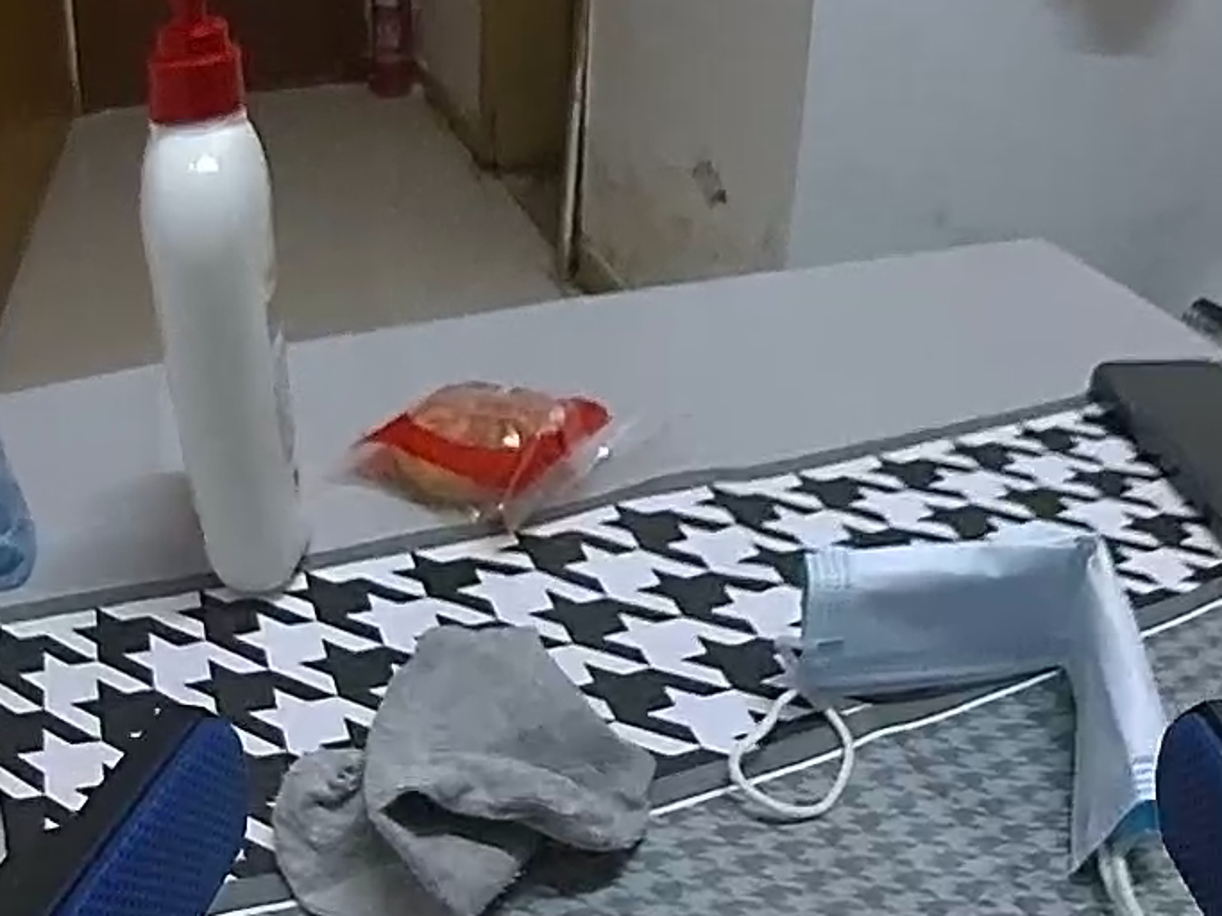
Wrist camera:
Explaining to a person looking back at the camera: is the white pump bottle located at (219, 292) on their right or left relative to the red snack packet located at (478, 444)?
Right.
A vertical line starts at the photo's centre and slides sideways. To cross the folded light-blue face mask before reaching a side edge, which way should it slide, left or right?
Right.
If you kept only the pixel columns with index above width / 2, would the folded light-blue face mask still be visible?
Yes.
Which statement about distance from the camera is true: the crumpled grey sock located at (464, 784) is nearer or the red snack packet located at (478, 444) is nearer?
The crumpled grey sock is nearer.
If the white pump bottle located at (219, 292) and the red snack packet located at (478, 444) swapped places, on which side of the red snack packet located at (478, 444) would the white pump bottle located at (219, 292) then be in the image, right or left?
Right.
